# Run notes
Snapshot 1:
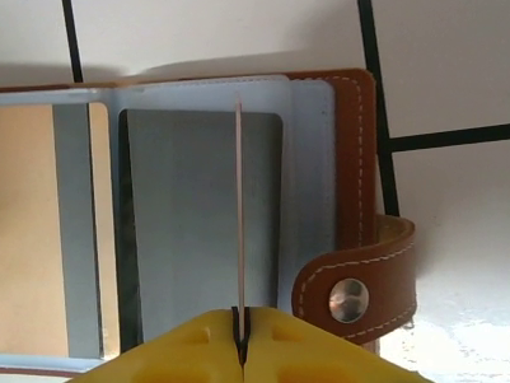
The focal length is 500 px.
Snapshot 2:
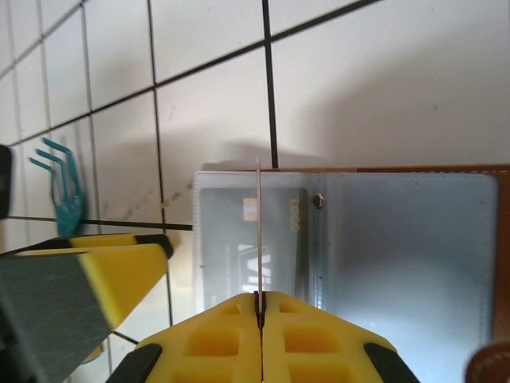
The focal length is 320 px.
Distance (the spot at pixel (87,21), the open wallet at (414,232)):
31.5 cm
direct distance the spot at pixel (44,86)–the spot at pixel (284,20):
31.9 cm
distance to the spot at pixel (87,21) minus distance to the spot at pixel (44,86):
-7.1 cm
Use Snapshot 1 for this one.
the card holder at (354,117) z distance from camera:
13.7 cm
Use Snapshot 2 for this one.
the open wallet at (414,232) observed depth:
11.7 cm
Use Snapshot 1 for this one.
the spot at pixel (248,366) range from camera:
7.2 cm
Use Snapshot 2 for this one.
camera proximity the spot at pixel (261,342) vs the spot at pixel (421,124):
the spot at pixel (261,342)
